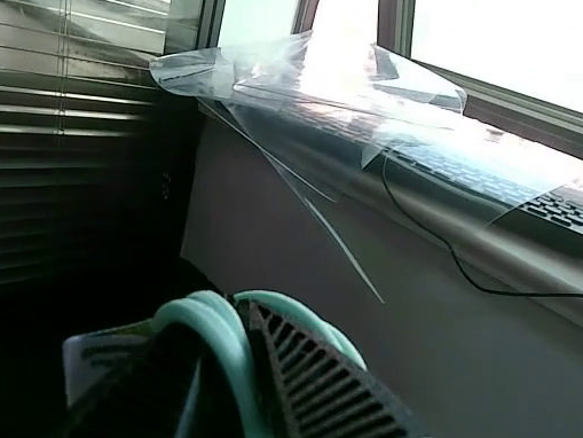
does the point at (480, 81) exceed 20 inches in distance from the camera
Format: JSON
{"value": true}
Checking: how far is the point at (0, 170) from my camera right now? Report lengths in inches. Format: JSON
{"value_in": 24.2}
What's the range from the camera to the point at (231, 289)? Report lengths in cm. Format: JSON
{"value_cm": 74.8}
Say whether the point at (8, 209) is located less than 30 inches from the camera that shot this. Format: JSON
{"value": true}
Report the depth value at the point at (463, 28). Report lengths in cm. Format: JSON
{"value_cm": 87.9}
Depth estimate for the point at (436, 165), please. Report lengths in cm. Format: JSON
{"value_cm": 49.3}
